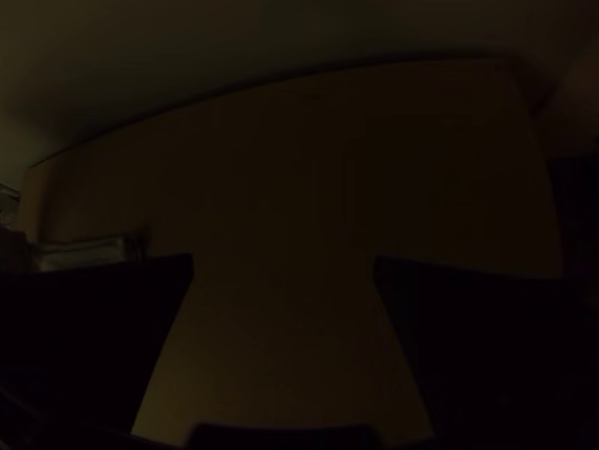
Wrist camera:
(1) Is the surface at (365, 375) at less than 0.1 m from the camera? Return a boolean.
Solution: false
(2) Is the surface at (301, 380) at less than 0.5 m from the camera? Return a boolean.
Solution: true
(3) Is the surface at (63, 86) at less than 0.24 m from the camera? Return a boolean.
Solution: false
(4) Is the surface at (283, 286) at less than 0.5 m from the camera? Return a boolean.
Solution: true
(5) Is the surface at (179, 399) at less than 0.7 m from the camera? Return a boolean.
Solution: true
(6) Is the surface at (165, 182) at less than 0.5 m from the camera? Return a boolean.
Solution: true
